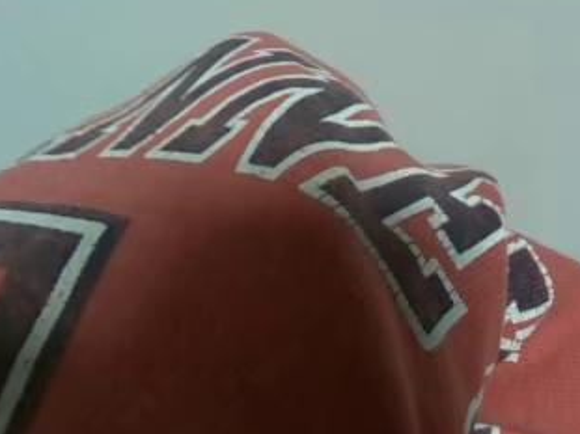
How far back from the lens is point 554,241? Answer in millimeters. Approximately 256 mm.
Please determine how far apart point 554,241 and point 32,77 are. Answer in millimeters. Approximately 217 mm.
What's the depth of point 549,108 in this frame? Answer in millimeters. Approximately 222 mm.
